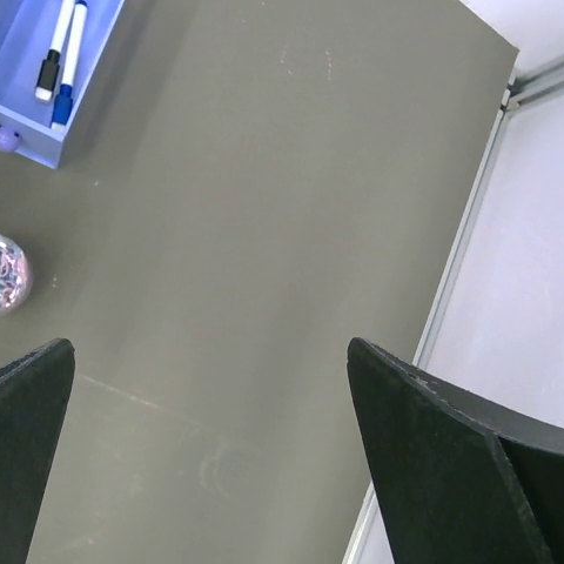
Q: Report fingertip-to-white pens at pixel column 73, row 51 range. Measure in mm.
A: 310 mm
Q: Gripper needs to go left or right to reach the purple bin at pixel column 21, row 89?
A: Left
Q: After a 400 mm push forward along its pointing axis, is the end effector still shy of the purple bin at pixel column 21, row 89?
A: No
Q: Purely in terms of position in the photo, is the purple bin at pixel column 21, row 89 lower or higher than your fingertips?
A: Higher
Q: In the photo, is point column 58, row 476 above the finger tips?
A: No
